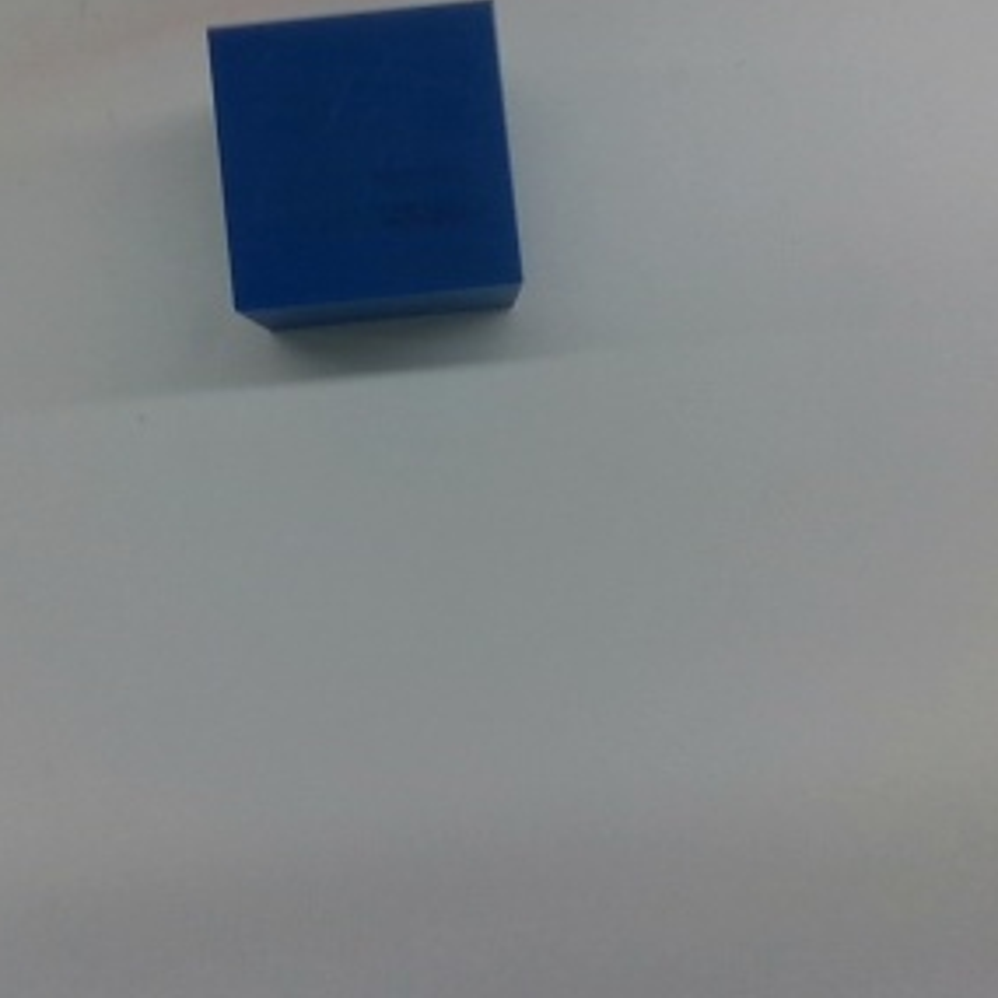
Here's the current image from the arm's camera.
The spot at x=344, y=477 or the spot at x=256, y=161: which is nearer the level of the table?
the spot at x=344, y=477
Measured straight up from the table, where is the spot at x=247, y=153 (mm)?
49 mm
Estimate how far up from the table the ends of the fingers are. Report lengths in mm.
189 mm
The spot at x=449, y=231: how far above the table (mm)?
48 mm
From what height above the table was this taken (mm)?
310 mm
